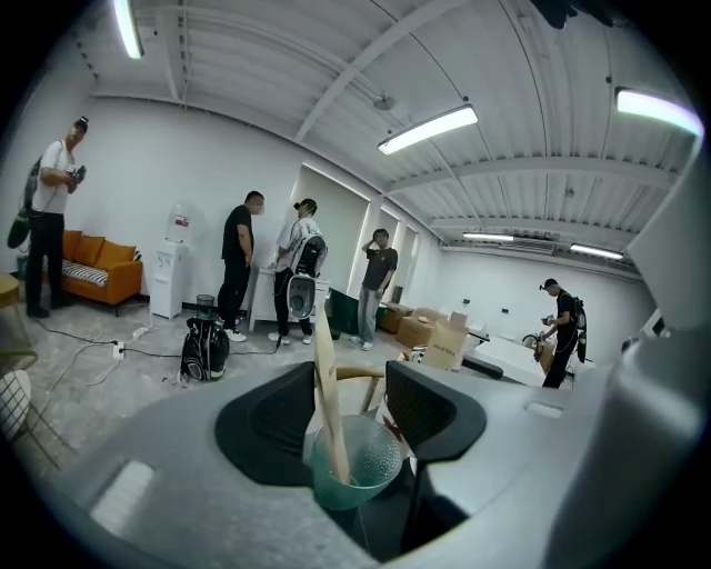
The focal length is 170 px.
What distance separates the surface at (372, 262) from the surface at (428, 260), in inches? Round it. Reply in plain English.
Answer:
From the surface at (372, 262) to the surface at (428, 260) it is 121 inches.
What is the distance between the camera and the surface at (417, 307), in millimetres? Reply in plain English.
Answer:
The surface at (417, 307) appears at a camera distance of 4810 millimetres.
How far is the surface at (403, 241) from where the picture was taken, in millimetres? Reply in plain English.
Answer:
Relative to the camera, the surface at (403, 241) sits at a depth of 4218 millimetres.
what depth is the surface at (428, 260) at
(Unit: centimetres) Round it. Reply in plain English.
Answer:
The camera sees the surface at (428, 260) at a depth of 474 centimetres.
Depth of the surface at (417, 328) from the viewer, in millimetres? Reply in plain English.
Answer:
The surface at (417, 328) sits 2736 millimetres from the camera.
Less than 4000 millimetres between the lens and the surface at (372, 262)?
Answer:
yep
